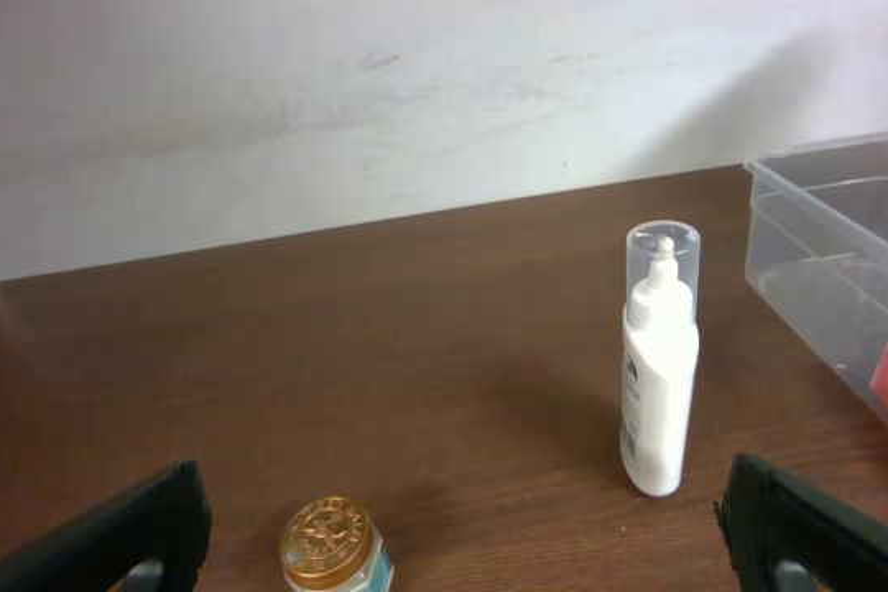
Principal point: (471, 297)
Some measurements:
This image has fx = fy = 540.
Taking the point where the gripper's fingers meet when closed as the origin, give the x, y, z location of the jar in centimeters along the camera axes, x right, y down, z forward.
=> (-5.6, 7.0, 12.4)
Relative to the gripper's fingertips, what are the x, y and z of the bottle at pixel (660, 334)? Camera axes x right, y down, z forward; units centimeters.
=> (8.1, -1.8, 13.0)
